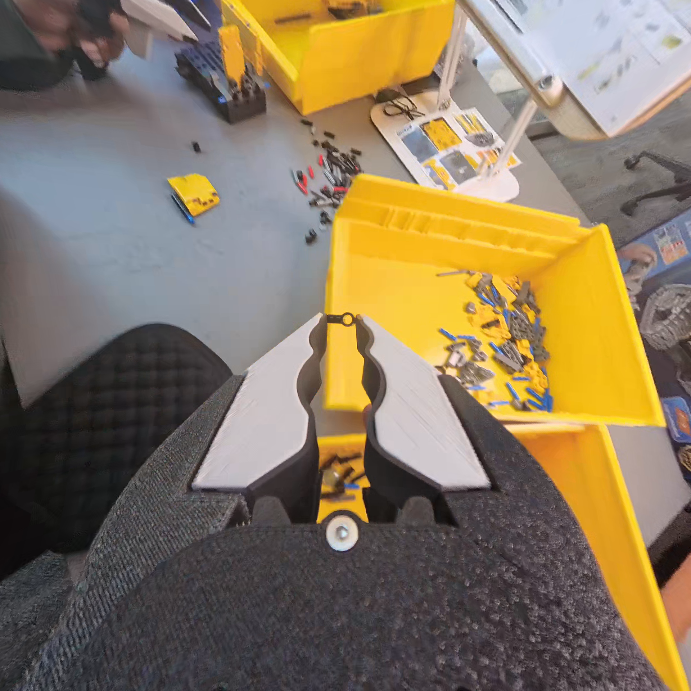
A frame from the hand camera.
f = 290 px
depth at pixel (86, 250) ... 298 millimeters.
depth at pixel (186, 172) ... 349 millimeters.
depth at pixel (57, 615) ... 748 millimeters.
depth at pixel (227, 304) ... 312 millimeters.
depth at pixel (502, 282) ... 381 millimeters.
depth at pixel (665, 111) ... 2052 millimeters.
